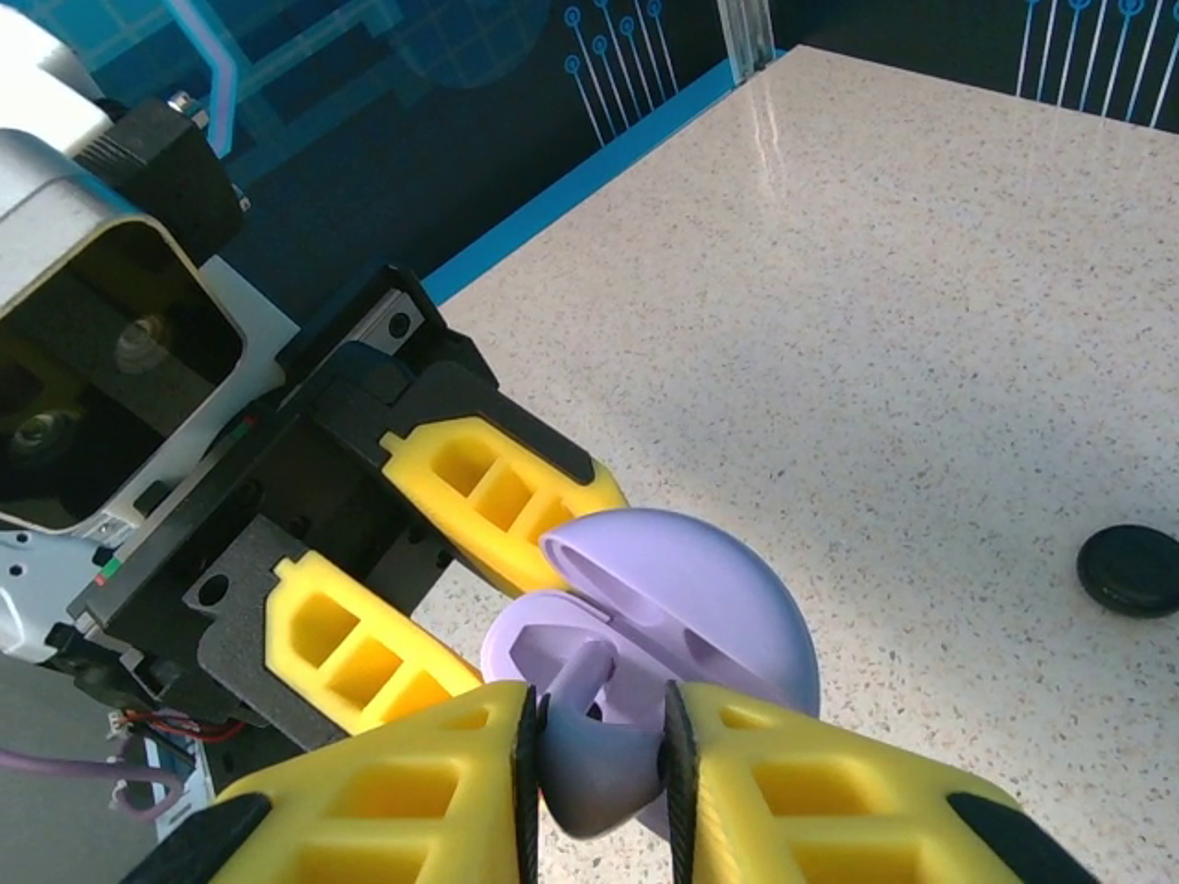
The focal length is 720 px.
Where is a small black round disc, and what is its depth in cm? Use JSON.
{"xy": [1128, 566], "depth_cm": 35.8}
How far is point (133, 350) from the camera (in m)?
0.11
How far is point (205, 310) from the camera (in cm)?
11.0
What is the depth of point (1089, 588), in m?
0.36
